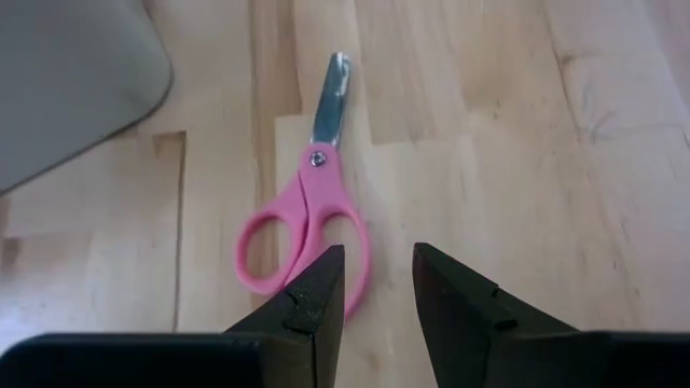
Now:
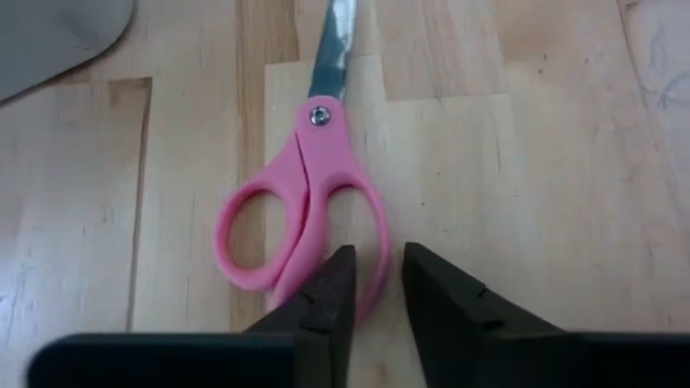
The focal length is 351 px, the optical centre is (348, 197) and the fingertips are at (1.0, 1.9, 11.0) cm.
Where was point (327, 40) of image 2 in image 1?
[324, 98]
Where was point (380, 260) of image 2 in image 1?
[362, 273]
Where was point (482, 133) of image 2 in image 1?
[448, 166]
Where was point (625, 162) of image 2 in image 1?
[564, 186]
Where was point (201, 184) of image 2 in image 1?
[225, 215]
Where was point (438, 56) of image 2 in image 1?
[413, 108]
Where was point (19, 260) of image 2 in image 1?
[90, 276]
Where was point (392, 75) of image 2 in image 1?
[377, 124]
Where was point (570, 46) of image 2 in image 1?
[519, 96]
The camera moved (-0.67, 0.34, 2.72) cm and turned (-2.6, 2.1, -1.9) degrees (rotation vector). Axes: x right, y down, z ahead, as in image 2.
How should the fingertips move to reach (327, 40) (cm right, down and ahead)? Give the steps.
In image 1: (324, 98)
Lens distortion: small
Without the rotation = (324, 98) rotated by (2.6, -2.1, 1.9) degrees = (314, 79)
Parallax in y = 79 - 40 = 39 px
Pixels from centre = 79 - 197 = -118 px
Depth = (focal length · move down - pixels from centre · move ahead) / parallax = (351 · 0.34 - (-118) · 2.72) / 39 = (119.34 - (-320.96)) / 39 = 440.3 / 39 = 11.3 cm
Right of the camera = (x - centre x) · depth / focal length = (327 - 348) · 11.3 / 351 = -0.7 cm
Down from the camera = (y - centre y) · depth / focal length = (40 - 197) · 11.3 / 351 = -5.1 cm
From the fingertips = (right, down, depth) - fingertips = (-0.7, -5.1, 11.3) - (1.0, 1.9, 11.0) = (-1.7, -7.0, 0.3) cm
Between the fingers? no
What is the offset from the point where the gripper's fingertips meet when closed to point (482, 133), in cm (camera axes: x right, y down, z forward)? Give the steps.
In image 1: (448, 166)
Lens distortion: small
Without the rotation = (448, 166) rotated by (2.6, -2.1, 1.9) degrees = (436, 153)
Parallax in x = 436 - 482 = -46 px
Pixels from centre = 436 - 348 = 88 px
Depth = (focal length · move right - pixels from centre · move ahead) / parallax = (351 · (-0.67) - 88 · 2.72) / (-46) = (-235.17 - 239.36) / (-46) = -474.53 / (-46) = 10.3 cm
Right of the camera = (x - centre x) · depth / focal length = (482 - 348) · 10.3 / 351 = 3.9 cm
Down from the camera = (y - centre y) · depth / focal length = (133 - 197) · 10.3 / 351 = -1.9 cm
From the fingertips = (right, down, depth) - fingertips = (3.9, -1.9, 10.3) - (1.0, 1.9, 11.0) = (2.9, -3.8, -0.7) cm
Between the fingers? no
